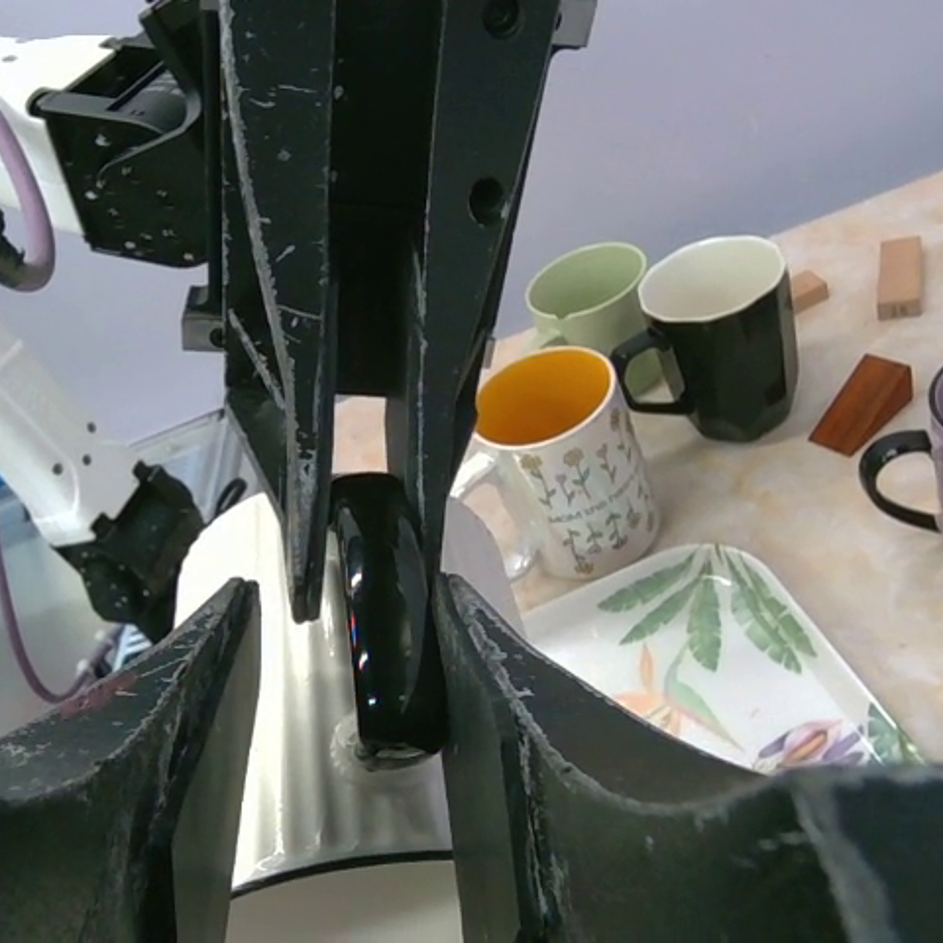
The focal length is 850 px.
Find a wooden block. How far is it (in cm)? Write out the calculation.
Location: (873, 397)
Endpoints: (836, 451), (896, 363)
Size in the image = √((896 − 836)² + (451 − 363)²) = 107 px
True size ≈ 6.4 cm
Distance from the camera = focal length × true size / size in the image = 850 × 6.4 / 107 = 50.8 cm
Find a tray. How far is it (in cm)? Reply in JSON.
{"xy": [682, 633], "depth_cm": 46.5}
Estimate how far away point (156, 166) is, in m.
0.275
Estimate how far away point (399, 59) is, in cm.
16.9
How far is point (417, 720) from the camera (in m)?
0.122
